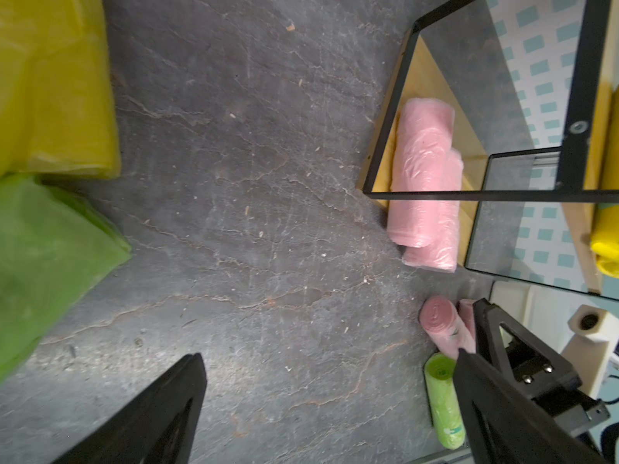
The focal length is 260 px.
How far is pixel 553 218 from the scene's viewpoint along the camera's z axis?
657mm

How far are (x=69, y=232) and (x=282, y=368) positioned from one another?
0.19 meters

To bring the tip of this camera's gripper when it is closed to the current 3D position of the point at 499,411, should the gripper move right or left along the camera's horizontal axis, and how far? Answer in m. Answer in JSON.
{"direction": "right", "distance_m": 0.044}

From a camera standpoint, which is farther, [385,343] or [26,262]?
[385,343]

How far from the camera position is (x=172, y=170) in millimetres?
175

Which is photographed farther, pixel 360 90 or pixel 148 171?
pixel 360 90

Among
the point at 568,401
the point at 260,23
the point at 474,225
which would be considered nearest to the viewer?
the point at 260,23

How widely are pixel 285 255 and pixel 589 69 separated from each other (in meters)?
0.24

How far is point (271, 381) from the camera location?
237 mm

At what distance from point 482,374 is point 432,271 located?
1.126ft

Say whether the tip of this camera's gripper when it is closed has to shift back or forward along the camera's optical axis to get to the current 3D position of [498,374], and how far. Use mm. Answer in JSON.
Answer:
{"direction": "back", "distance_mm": 21}

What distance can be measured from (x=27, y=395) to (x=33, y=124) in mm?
133

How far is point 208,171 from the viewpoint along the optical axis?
0.617 feet

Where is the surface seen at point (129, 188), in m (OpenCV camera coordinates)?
(-0.108, -0.025, 0.163)

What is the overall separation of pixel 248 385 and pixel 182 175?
0.545ft

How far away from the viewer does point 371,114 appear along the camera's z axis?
27.9 centimetres

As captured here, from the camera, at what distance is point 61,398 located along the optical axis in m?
0.16

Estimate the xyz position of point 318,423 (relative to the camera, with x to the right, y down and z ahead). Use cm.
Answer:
(1.1, 18.8, 27.6)

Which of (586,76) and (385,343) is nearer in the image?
(586,76)

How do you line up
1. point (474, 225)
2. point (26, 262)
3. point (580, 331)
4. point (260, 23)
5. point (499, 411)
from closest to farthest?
1. point (499, 411)
2. point (26, 262)
3. point (260, 23)
4. point (580, 331)
5. point (474, 225)

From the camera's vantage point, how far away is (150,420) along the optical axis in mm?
79

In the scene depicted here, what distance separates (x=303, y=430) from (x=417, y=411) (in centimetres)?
23.4

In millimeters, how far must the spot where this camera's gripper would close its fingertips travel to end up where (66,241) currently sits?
117

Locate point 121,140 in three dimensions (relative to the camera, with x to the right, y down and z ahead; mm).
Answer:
(-110, -51, 159)

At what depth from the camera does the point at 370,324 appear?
31.2cm

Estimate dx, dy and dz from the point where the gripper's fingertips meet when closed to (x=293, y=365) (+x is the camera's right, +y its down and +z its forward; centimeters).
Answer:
(-2.1, 7.0, 15.3)

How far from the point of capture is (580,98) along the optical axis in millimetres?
139
